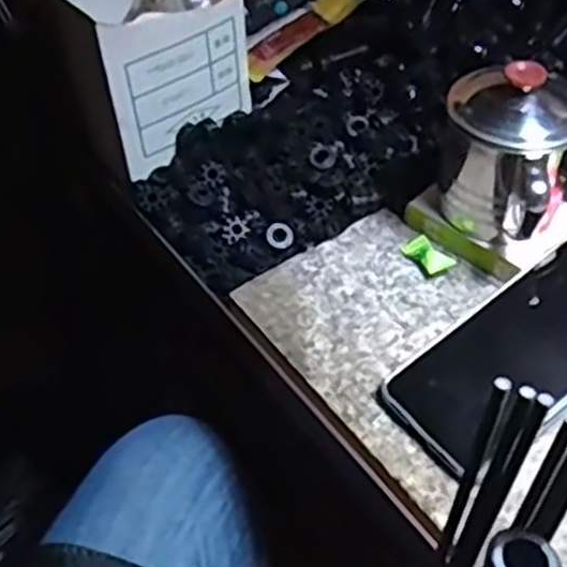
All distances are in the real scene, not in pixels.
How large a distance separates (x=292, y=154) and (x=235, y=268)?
108mm

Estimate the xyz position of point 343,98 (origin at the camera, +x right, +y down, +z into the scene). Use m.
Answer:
(0.049, -0.153, 0.655)

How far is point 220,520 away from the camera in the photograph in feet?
1.787

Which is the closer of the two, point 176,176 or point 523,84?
point 523,84

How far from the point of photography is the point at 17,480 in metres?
1.147

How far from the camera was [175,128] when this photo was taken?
599 millimetres

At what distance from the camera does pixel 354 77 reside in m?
0.661

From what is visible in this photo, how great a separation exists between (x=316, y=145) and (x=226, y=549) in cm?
29.3

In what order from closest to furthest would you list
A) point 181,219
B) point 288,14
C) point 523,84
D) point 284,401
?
point 523,84 → point 181,219 → point 288,14 → point 284,401

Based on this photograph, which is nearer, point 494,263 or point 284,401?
point 494,263

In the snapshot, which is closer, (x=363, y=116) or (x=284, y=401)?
(x=363, y=116)

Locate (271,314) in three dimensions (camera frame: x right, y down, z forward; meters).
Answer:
(-0.008, 0.019, 0.508)

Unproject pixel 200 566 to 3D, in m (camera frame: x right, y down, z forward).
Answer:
(-0.054, 0.182, 0.523)

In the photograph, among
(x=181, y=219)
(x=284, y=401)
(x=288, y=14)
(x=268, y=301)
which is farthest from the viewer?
(x=284, y=401)

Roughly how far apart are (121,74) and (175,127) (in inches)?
2.77

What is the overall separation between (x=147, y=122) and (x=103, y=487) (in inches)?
10.16

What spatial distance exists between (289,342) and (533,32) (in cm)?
34.0

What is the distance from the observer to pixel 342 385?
469mm

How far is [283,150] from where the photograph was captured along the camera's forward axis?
60.2 cm

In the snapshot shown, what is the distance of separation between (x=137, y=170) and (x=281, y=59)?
144 mm

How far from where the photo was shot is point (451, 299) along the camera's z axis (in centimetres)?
51.0

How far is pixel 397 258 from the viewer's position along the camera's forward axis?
53.6 cm

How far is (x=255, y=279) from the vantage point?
0.533 meters
